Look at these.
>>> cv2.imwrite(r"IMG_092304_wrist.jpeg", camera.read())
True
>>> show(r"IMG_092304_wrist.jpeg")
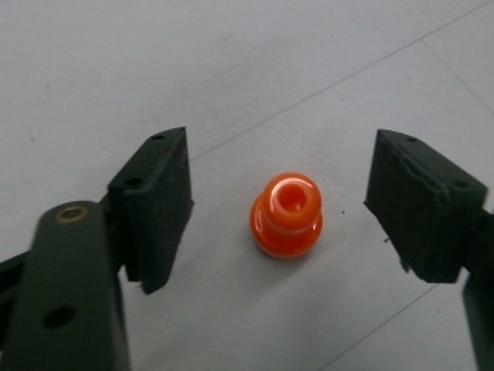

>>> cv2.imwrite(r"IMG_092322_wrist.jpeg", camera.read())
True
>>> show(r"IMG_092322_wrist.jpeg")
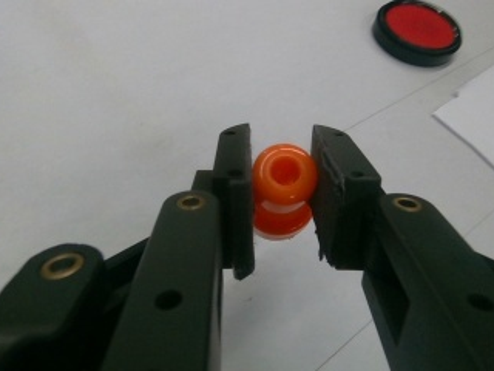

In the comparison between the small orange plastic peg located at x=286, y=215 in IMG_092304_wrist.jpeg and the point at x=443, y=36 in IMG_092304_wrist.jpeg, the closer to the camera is the small orange plastic peg located at x=286, y=215 in IMG_092304_wrist.jpeg.
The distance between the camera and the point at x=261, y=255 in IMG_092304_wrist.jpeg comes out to 12.5 centimetres.
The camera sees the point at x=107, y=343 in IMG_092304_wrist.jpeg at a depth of 4.9 centimetres.
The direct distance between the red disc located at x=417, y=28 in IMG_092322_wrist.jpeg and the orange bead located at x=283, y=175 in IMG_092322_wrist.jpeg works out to 22.6 centimetres.
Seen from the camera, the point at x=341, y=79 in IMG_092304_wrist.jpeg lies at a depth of 15.1 centimetres.
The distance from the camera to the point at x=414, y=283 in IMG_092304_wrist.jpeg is 12.0 centimetres.
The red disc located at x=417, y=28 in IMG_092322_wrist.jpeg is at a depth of 25.5 centimetres.
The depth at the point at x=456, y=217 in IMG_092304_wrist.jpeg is 7.5 centimetres.
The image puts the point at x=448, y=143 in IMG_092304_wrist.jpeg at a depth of 14.0 centimetres.
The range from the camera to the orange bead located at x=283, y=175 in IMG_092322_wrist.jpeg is 10.7 centimetres.
